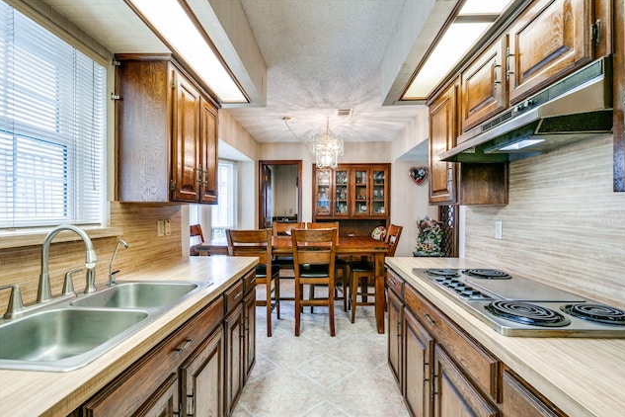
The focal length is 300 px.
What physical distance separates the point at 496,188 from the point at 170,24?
1993mm

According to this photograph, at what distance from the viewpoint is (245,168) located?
211 inches

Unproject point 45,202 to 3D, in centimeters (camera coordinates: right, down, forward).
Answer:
(-118, -3, 132)

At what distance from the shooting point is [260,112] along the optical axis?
12.5ft

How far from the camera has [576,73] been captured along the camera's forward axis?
3.13 ft

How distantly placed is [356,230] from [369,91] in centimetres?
311

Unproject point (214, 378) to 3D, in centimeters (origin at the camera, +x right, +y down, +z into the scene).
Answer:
(-47, 81, 142)

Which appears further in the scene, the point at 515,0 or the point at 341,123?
the point at 341,123

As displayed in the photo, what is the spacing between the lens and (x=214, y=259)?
7.16 feet

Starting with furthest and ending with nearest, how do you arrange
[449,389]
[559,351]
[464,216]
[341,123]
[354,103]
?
[341,123] > [354,103] > [464,216] > [449,389] > [559,351]

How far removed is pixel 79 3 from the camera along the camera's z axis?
126 cm

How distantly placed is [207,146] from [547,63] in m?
2.00

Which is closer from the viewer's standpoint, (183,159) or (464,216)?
(183,159)

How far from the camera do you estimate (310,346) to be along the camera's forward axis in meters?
2.71

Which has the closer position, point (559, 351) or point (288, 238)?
point (559, 351)

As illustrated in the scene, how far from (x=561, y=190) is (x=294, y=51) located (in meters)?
2.01

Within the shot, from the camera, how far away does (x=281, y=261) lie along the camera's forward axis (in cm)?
359

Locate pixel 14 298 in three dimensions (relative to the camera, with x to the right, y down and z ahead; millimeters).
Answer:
(-1029, 312, 1027)

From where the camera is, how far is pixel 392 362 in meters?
2.17

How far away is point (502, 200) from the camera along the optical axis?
1.81m

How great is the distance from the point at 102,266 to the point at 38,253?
36 centimetres

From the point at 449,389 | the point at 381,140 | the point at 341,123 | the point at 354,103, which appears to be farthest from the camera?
the point at 381,140

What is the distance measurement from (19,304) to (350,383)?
6.40 feet
